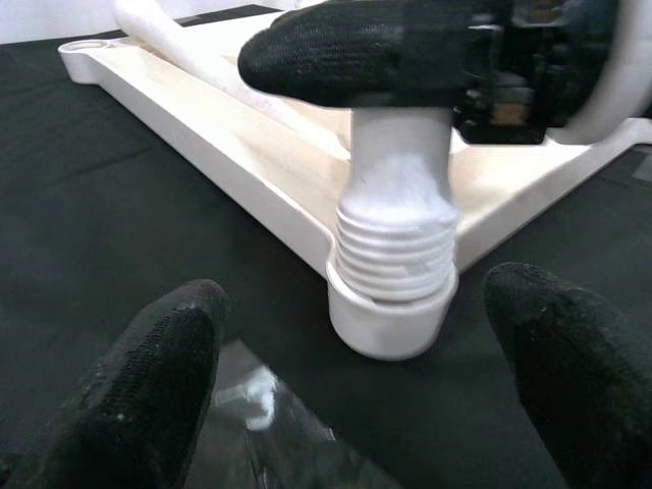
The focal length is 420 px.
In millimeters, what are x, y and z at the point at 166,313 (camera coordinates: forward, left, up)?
(79, 31, -13)

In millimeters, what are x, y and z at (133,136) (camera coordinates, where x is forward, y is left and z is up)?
(339, 160, 88)

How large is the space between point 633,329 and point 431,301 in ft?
0.29

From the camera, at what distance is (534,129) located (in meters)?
0.11

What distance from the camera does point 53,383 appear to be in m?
0.17

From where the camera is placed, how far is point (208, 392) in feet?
0.28

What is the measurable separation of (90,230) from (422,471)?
22.2cm

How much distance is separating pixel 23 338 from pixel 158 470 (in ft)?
0.55

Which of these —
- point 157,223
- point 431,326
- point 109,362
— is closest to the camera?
point 109,362

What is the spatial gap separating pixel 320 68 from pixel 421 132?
3.3 cm

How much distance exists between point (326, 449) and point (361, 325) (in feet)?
0.15

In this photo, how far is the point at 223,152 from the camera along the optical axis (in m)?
0.25

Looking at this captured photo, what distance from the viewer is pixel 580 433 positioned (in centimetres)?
6.7

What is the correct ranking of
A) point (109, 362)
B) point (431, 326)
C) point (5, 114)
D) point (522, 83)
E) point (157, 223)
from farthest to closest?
point (5, 114) → point (157, 223) → point (431, 326) → point (522, 83) → point (109, 362)

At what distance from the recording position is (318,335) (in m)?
0.19

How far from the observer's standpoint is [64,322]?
0.641 feet

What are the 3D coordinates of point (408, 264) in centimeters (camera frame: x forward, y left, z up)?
(13.8, -2.6, -0.7)

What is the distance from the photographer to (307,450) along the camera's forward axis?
5.94 inches

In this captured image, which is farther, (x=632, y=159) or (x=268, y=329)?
(x=632, y=159)

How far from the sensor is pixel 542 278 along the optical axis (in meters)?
0.09

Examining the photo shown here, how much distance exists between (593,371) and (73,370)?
7.51 inches

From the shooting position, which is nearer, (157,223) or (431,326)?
(431,326)

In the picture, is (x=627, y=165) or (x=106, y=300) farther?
(x=627, y=165)
